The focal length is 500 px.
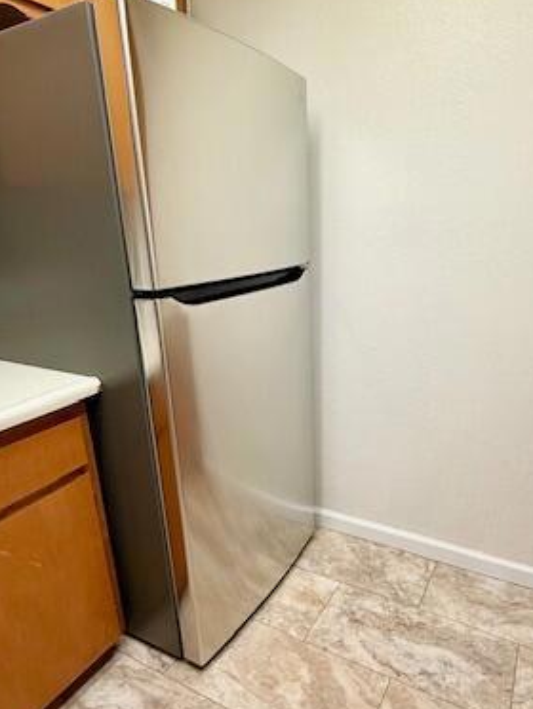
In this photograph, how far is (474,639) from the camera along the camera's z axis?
4.64ft

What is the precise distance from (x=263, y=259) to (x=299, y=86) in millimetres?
513

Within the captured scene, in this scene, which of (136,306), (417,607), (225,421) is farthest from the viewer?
(417,607)

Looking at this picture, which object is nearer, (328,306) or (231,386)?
(231,386)

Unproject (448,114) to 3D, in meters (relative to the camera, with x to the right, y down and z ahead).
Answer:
(0.51, -0.66, 1.44)

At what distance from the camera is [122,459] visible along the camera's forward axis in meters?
1.25

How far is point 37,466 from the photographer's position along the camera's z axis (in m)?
1.11

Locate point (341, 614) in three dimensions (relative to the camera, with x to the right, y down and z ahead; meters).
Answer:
(0.25, 0.85, 1.55)

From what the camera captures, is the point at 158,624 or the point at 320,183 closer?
the point at 158,624

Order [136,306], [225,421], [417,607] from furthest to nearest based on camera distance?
[417,607], [225,421], [136,306]

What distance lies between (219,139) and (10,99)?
45cm

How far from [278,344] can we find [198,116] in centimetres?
62

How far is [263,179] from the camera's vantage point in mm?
1331

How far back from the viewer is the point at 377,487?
1828 mm

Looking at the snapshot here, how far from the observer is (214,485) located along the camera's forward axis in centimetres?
128

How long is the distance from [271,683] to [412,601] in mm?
554

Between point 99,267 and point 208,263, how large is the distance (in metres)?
0.24

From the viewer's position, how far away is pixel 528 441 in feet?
4.96

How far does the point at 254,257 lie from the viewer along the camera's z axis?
1.32 meters

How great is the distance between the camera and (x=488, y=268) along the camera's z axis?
4.83 feet

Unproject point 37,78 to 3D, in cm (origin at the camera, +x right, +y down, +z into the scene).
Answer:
(-47, -56, 110)

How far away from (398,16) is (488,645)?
1816 millimetres

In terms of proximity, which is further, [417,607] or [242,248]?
[417,607]
